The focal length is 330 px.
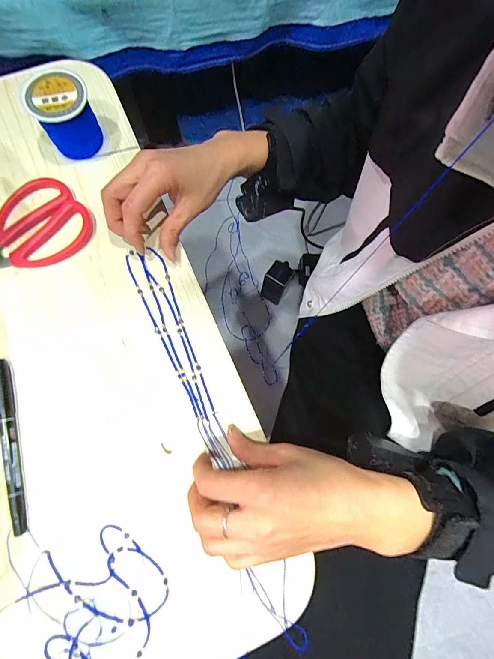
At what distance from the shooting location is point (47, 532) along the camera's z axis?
25.7 cm

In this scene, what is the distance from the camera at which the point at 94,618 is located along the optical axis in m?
0.247

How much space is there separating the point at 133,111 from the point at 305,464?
738 mm

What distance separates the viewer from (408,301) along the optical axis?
311mm

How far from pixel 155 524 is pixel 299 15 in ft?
2.414

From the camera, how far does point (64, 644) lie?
0.794 feet

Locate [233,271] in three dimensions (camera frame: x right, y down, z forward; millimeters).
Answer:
(-35, -150, 853)

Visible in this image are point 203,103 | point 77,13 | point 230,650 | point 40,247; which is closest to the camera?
point 230,650

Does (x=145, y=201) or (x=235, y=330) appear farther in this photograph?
(x=235, y=330)

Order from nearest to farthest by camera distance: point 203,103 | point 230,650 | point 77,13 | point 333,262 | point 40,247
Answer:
1. point 230,650
2. point 40,247
3. point 333,262
4. point 77,13
5. point 203,103

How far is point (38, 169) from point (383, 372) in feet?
1.330

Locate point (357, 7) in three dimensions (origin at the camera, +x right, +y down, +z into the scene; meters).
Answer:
(0.184, -0.535, 0.544)

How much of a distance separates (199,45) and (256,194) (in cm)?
39.1

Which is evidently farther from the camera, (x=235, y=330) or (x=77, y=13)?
(x=235, y=330)

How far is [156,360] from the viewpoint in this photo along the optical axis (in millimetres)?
323

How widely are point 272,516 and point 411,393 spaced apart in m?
0.197

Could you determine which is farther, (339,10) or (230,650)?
(339,10)

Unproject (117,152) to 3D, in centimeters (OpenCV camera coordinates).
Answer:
(-13.4, -18.3, 33.9)

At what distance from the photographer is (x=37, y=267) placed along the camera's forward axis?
307 millimetres

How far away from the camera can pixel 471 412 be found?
1.042ft

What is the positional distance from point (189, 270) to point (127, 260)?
60 millimetres

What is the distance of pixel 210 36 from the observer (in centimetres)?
53.5

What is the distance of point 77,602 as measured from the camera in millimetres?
249
